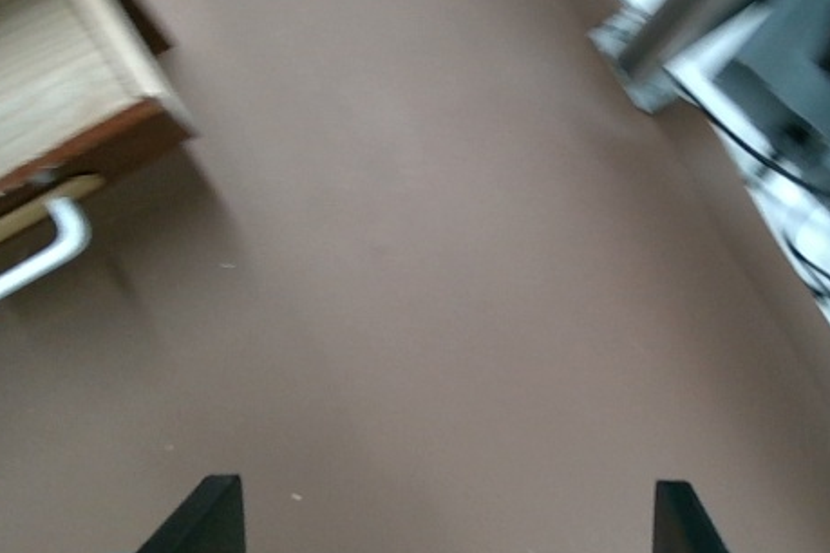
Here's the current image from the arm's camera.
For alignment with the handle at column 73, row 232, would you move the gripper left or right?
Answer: I'd say left.
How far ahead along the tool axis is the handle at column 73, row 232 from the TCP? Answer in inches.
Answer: Around 9.5 inches to go.
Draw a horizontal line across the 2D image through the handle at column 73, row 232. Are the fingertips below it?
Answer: Yes.
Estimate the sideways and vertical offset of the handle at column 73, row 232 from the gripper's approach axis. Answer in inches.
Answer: Move the gripper 9.1 inches to the left and 1.5 inches up.
